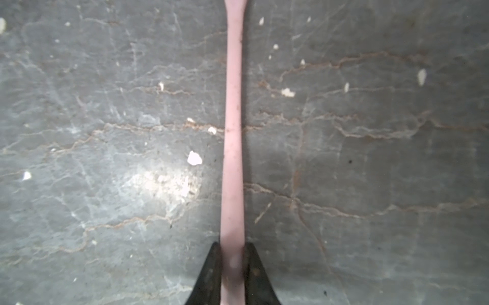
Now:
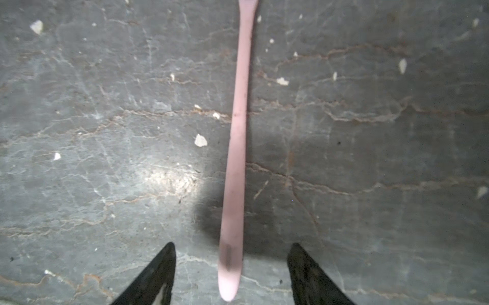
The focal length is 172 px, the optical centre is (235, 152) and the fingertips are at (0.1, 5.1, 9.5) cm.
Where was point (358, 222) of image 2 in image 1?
[370, 247]
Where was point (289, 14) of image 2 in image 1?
[296, 16]
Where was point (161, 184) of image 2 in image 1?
[150, 207]
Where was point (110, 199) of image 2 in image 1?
[91, 223]
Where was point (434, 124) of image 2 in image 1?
[454, 141]
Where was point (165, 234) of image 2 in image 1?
[154, 262]
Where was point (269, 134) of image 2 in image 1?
[272, 151]
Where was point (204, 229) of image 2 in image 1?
[198, 257]
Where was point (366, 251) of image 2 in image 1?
[378, 278]
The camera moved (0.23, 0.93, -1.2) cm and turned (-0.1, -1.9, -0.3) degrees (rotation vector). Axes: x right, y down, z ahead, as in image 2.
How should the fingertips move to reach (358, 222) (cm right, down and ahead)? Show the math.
In image 1: (370, 247)
Lens distortion: small
Corrected for the turn = (370, 247) rotated by (0.1, 1.9, 0.3) degrees = (379, 250)
Parallax in y = 250 - 222 = 28 px
Pixels from centre = 250 - 152 = 98 px
Depth = (focal length · move down - pixels from centre · move ahead) / parallax = (172 · 0.93 - 98 · (-1.2)) / 28 = (159.96 - (-117.6)) / 28 = 277.56 / 28 = 9.9 cm
Right of the camera ≈ 7.2 cm
Down from the camera ≈ 3.8 cm
Offset = (right, down, depth) - fingertips = (7.2, 3.8, 9.9) - (0.1, 5.1, 9.5) = (7.1, -1.3, 0.4) cm
If I closed now, would that point be between the fingertips? no
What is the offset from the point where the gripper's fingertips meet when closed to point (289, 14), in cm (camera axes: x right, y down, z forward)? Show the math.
In image 1: (296, 16)
Lens distortion: small
Corrected for the turn = (296, 16) rotated by (0.1, 1.9, 0.3) degrees = (303, 14)
Parallax in x = 303 - 289 = 14 px
Pixels from centre = 303 - 235 = 68 px
Depth = (focal length · move right - pixels from centre · move ahead) / parallax = (172 · 0.23 - 68 · (-1.2)) / 14 = (39.56 - (-81.6)) / 14 = 121.16 / 14 = 8.7 cm
Right of the camera ≈ 2.7 cm
Down from the camera ≈ -6.5 cm
Offset = (right, down, depth) - fingertips = (2.7, -6.5, 8.7) - (0.1, 5.1, 9.5) = (2.6, -11.6, -0.8) cm
If I closed now, would that point be between the fingertips? no
